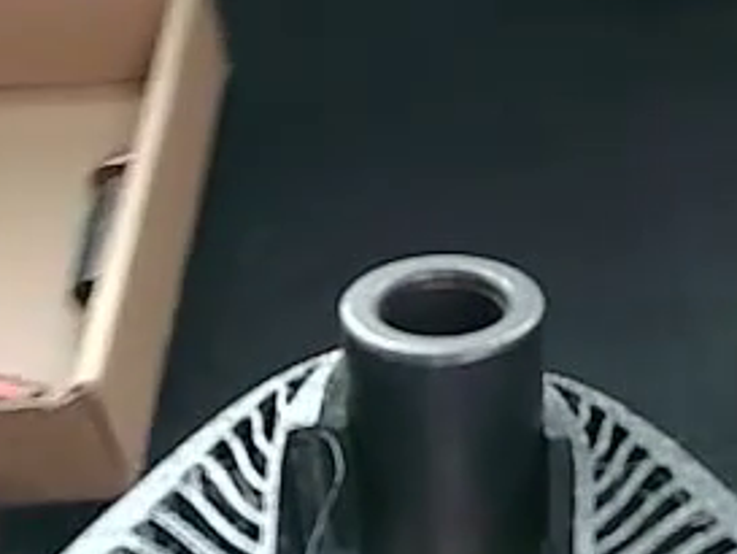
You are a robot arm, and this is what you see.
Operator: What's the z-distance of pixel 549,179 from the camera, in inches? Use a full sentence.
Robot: From where the picture was taken, pixel 549,179 is about 13.5 in away.
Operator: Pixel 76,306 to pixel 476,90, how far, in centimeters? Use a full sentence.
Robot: The 3D distance between pixel 76,306 and pixel 476,90 comes to 13.4 cm.
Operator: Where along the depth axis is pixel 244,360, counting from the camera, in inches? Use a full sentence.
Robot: Pixel 244,360 lies at roughly 12.4 in from the camera.
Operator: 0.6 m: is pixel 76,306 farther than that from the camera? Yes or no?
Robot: No
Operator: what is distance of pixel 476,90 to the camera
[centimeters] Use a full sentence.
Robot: Along the camera's viewing axis, pixel 476,90 is 37.6 cm out.
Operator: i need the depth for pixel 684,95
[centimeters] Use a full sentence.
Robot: The distance between the lens and pixel 684,95 is 36.1 cm.
